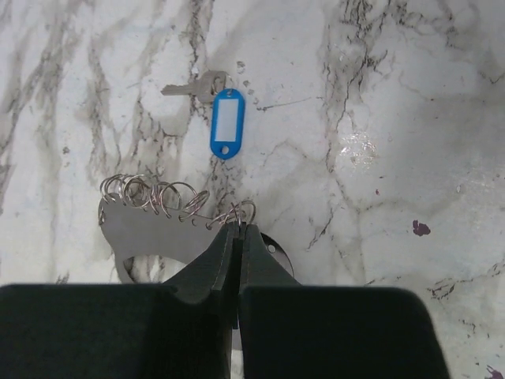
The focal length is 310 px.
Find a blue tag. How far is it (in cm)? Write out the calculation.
Pixel: (229, 108)
Endpoints: (224, 159), (230, 88)
Apparent size = sqrt((230 - 224)**2 + (159 - 88)**2) = 71 px
Actual size ~ 5.0 cm
Depth = focal length * actual size / apparent size = 310 * 5.0 / 71 = 21.8 cm
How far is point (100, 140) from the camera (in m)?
0.251
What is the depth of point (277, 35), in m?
0.212
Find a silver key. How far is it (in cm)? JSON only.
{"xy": [206, 87], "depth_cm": 22.3}
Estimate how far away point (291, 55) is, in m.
0.207
